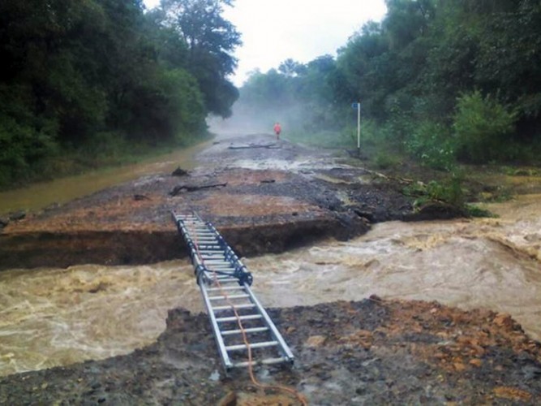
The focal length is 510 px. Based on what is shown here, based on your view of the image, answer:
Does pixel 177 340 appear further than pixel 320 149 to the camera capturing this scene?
No

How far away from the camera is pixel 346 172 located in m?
16.2

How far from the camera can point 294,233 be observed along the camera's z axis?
820cm

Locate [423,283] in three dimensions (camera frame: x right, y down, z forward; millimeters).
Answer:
(1913, 1007, 6442)

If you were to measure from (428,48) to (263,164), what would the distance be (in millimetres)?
16032

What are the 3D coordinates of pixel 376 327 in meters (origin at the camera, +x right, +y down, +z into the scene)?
(0.92, 1.08, 4.48)

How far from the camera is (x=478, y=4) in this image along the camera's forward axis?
20.4 meters

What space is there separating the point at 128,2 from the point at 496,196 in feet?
59.6

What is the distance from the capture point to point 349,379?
3480mm

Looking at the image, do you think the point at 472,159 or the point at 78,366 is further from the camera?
the point at 472,159

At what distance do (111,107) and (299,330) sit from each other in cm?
2275

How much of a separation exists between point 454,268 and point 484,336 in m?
2.95

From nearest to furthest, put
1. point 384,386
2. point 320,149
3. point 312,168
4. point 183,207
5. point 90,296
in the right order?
point 384,386 → point 90,296 → point 183,207 → point 312,168 → point 320,149

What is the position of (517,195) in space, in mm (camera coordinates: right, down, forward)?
(5743, -179, 12005)

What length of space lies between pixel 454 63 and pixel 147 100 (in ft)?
51.9

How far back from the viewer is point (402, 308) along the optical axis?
16.4 ft

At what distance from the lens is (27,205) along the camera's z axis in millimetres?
11795

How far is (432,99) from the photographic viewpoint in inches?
934

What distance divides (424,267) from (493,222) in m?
2.87

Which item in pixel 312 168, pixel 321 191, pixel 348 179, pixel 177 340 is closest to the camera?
pixel 177 340

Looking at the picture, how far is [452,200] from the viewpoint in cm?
992

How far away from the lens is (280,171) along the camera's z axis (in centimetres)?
1552

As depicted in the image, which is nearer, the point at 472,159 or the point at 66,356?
the point at 66,356
